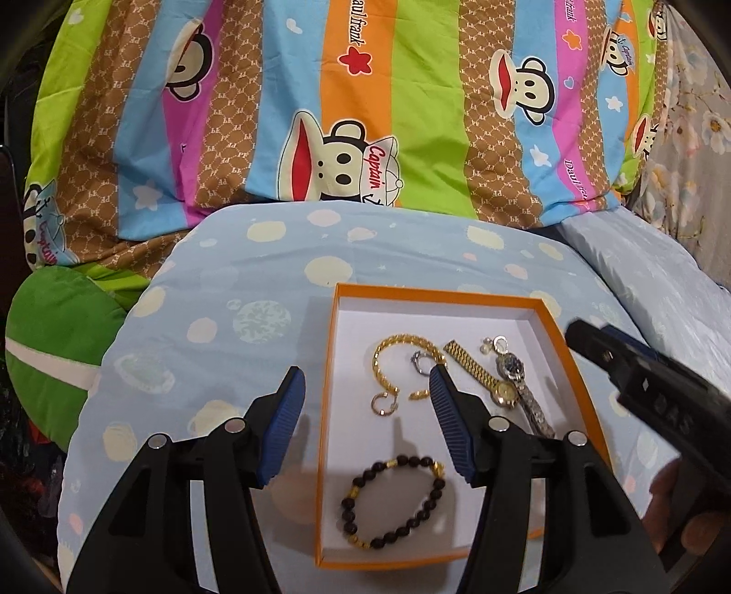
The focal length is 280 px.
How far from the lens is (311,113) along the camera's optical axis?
1.243 feet

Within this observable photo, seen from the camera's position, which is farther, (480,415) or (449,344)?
(449,344)

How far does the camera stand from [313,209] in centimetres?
39.3

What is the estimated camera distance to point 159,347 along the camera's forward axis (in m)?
0.196

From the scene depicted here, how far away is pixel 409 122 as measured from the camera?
16.94 inches

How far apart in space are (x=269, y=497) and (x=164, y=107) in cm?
60.5

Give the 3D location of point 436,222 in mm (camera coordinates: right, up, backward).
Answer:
(107, 112, -406)

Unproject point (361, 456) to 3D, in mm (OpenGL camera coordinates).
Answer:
(-2, -102, -160)

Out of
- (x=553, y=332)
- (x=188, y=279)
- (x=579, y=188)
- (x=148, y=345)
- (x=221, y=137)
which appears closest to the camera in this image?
(x=148, y=345)

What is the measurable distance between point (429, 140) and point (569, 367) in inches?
16.79

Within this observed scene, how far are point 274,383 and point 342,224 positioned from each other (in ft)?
0.794

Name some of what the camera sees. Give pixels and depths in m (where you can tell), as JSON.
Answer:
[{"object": "spotted blue pillow", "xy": [228, 329], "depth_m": 0.222}, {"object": "bracelet", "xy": [394, 500]}, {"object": "small ring", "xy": [381, 405]}, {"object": "silver ring", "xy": [417, 358]}, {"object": "gold rope chain", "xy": [389, 360]}, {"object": "silver watch", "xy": [521, 389], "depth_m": 0.199}]

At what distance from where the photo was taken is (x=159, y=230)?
15.85 inches

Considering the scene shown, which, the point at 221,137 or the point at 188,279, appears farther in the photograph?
the point at 221,137

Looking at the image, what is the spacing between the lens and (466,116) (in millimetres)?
441

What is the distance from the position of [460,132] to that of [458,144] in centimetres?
2.8

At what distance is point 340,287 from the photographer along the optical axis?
239 millimetres

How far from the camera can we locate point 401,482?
148 millimetres
